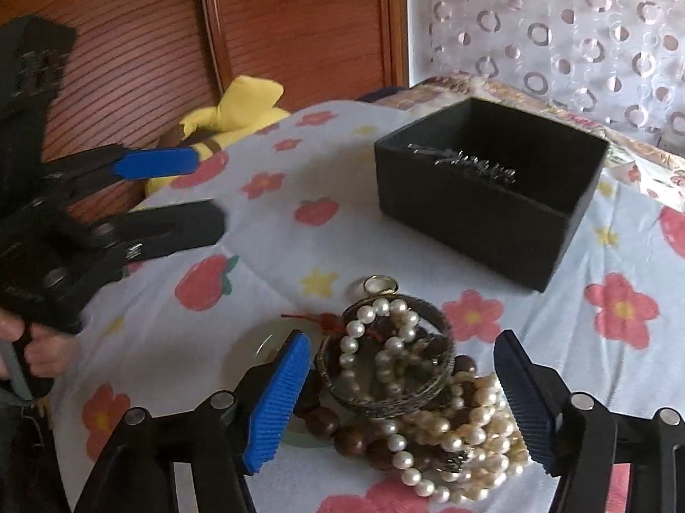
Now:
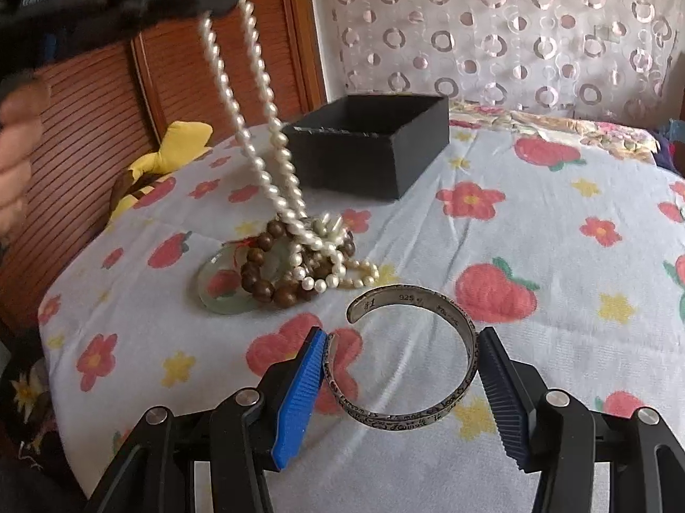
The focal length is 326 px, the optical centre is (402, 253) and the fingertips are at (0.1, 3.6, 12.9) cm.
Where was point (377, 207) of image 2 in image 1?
[511, 298]
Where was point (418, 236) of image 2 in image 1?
[564, 369]
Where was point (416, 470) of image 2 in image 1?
out of view
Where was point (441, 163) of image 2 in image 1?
[587, 233]
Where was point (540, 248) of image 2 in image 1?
out of view
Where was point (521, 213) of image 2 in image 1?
[673, 347]
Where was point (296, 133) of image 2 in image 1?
[413, 154]
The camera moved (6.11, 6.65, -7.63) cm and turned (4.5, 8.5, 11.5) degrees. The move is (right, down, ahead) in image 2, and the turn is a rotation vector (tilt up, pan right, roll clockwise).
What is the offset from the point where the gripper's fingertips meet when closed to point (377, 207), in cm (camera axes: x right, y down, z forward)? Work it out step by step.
In image 1: (511, 298)
Lens distortion: small
Corrected for the turn = (511, 298) rotated by (-4.5, -8.5, -11.5) degrees = (470, 305)
Disparity in y = 305 - 207 = 98 px
Pixels from centre = 305 - 253 = 52 px
Depth = (focal length · move down - pixels from centre · move ahead) / disparity = (326 · 6.65 - 52 · (-7.63)) / 98 = (2167.9 - (-396.76)) / 98 = 2564.66 / 98 = 26.2 cm
Right of the camera = (x - centre x) · depth / focal length = (377 - 402) · 26.2 / 326 = -2.0 cm
Down from the camera = (y - centre y) · depth / focal length = (207 - 253) · 26.2 / 326 = -3.7 cm
Offset = (right, down, depth) - fingertips = (-2.0, -3.7, 26.2) - (0.1, 3.6, 12.9) = (-2.1, -7.3, 13.3) cm
Between the fingers? no
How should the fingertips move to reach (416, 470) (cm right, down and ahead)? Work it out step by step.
In image 1: out of view, so can't triangulate
Depth by eye ≈ 11.3 cm
Right of the camera ≈ 0.6 cm
Down from the camera ≈ 9.0 cm
Offset = (right, down, depth) - fingertips = (0.6, 9.0, 11.3) - (0.1, 3.6, 12.9) = (0.5, 5.4, -1.6) cm
Between the fingers? no
